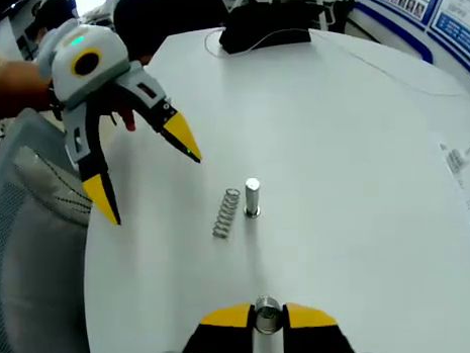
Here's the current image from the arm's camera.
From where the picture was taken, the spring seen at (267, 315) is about 3.8 in away.
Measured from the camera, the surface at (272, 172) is 9.7 in away.
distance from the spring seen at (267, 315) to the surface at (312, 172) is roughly 7.2 in
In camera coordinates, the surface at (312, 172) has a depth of 9.5 in.
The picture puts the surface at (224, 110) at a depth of 12.1 in.
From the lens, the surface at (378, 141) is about 10.5 in away.
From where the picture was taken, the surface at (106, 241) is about 8.5 in away.
